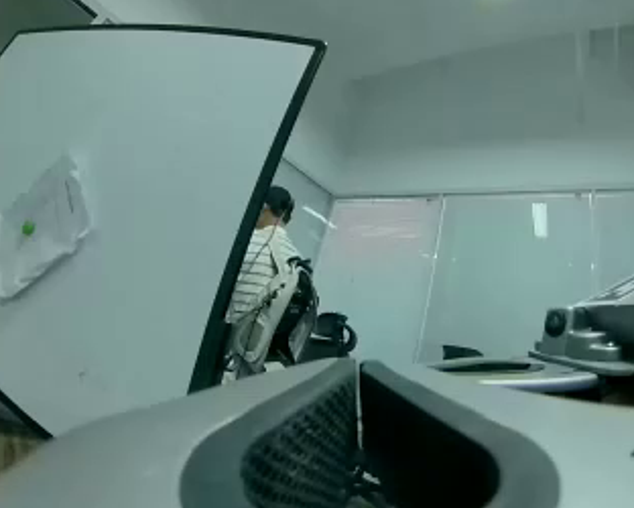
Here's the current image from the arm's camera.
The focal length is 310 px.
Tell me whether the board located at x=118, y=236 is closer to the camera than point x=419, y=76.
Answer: Yes.
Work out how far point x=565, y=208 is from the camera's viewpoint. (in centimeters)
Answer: About 168.0 centimeters.
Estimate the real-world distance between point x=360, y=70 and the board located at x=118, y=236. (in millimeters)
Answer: About 3140 millimeters.
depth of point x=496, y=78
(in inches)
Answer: About 83.7 inches.
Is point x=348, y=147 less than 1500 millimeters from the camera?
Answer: No.
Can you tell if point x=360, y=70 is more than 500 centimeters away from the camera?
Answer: No.
